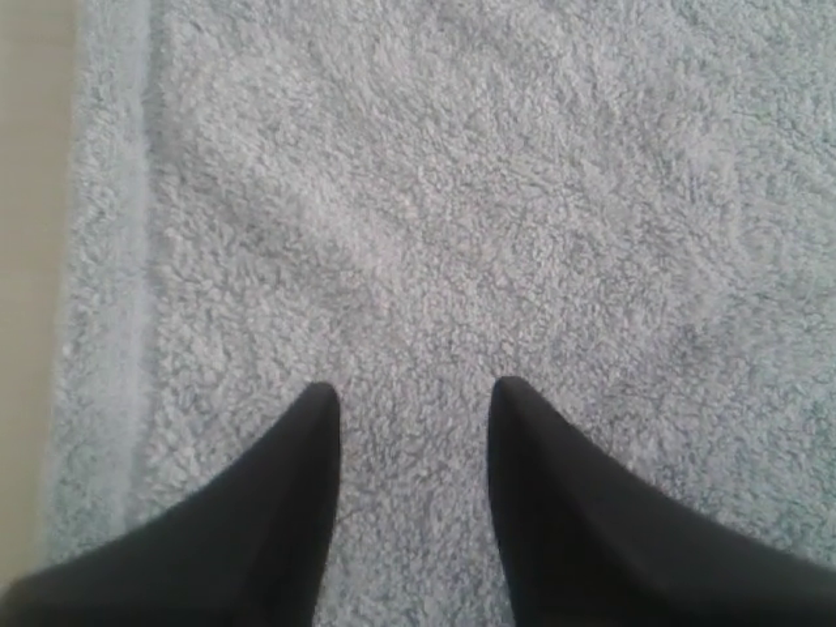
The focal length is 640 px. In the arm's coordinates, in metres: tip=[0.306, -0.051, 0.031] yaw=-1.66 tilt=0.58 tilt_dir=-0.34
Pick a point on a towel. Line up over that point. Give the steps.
Towel: pixel (457, 196)
Going straight down, the gripper lands at: (395, 445)
Gap right in the image ~ 0.018 m
Gap up in the image ~ 0.069 m
Image right, in the arm's axes = (cos(yaw), sin(yaw)) = (cos(-1.66), sin(-1.66)) = (-0.089, -0.996)
Image up, in the arm's axes = (-sin(yaw), cos(yaw)) = (0.996, -0.089)
Move = gap right * image right + gap up * image up = 0.018 * (-0.089, -0.996) + 0.069 * (0.996, -0.089) = (0.067, -0.024) m
Goal = tip + move = (0.306, -0.051) + (0.067, -0.024) = (0.373, -0.075) m
Distance to move = sqrt(0.067**2 + (-0.024)**2) = 0.071 m
Lined up before the move (within 0.02 m)? 0.071 >= 0.02, so no
